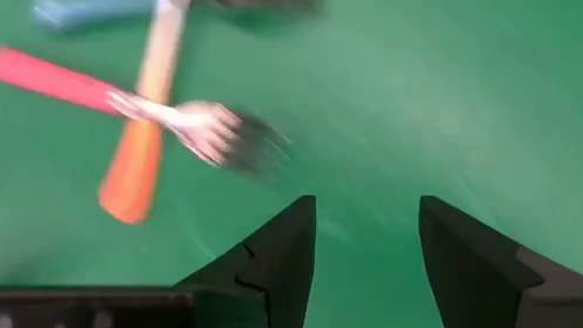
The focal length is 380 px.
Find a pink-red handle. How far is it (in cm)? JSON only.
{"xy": [13, 65], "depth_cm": 22.4}
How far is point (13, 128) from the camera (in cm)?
22.1
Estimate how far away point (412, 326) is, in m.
0.156
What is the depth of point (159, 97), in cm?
19.8
